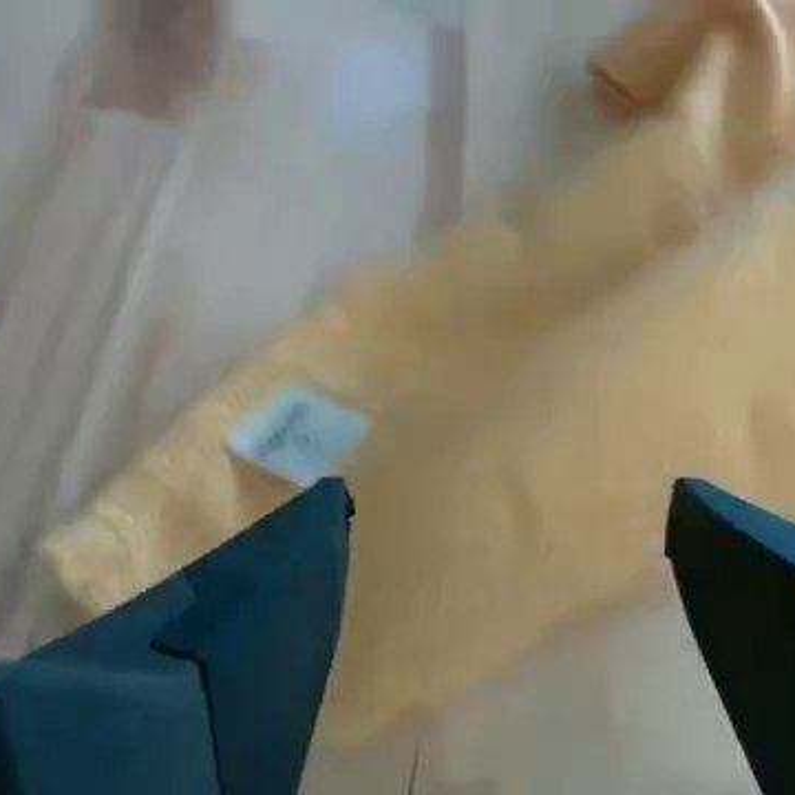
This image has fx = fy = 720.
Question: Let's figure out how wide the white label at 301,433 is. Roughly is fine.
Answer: It measures about 3 centimetres.

